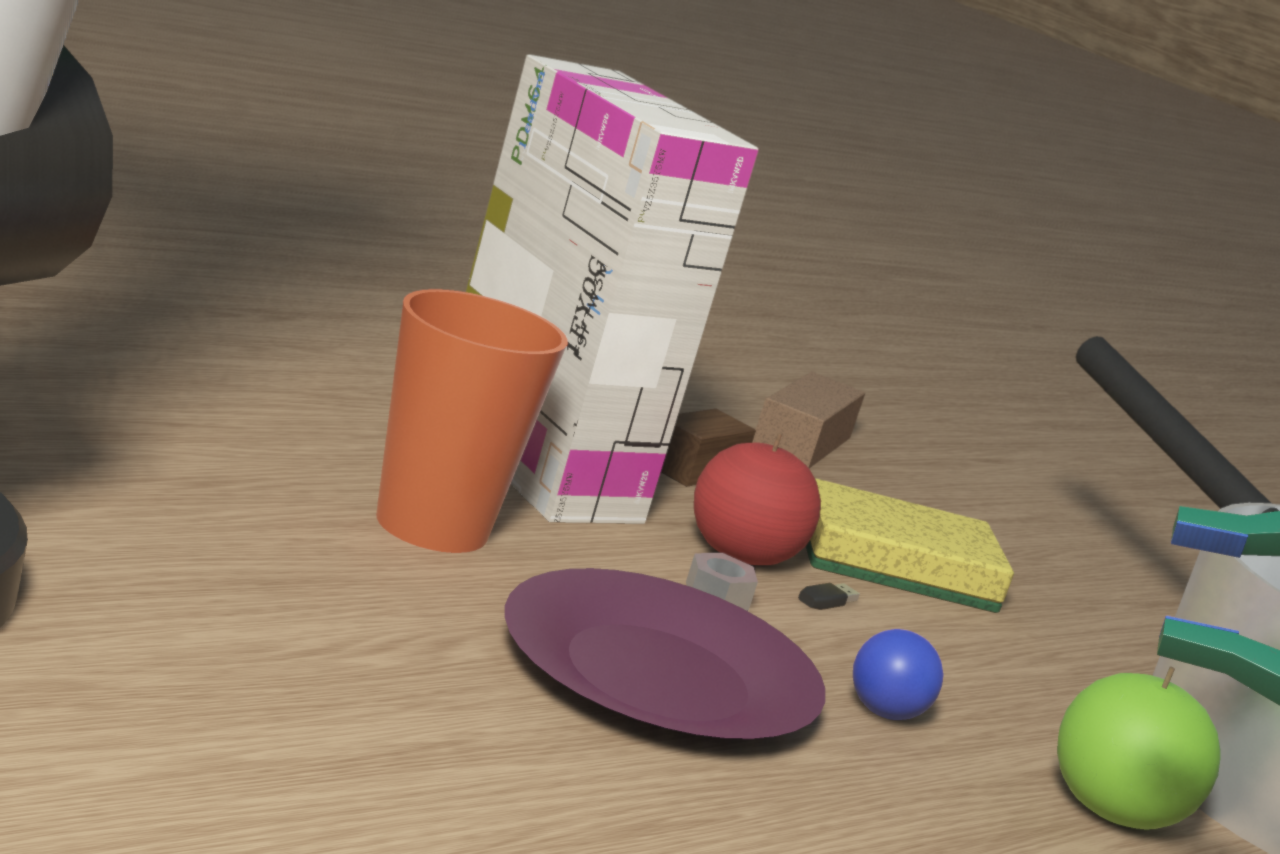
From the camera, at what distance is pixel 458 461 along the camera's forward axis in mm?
899

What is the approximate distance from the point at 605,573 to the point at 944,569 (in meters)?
0.227

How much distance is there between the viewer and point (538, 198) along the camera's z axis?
3.336ft

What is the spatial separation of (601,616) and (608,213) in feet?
0.698

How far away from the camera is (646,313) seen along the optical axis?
0.967 m

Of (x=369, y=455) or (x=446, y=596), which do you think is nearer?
(x=446, y=596)

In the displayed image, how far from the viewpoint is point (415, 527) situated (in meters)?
0.916

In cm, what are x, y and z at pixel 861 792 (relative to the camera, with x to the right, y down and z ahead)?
(9.7, 15.9, 81.1)

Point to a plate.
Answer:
[665,653]

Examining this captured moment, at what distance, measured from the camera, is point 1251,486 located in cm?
100.0

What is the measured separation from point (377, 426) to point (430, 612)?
0.222m

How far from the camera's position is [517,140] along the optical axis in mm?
1038

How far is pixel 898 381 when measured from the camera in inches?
57.09

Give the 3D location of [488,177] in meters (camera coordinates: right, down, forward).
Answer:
(-0.140, -0.230, 1.712)

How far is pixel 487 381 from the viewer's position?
88.1 cm

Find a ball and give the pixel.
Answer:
(897,674)

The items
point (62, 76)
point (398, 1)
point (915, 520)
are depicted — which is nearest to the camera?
point (62, 76)

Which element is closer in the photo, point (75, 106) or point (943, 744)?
point (75, 106)

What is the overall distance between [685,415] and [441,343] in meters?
0.275
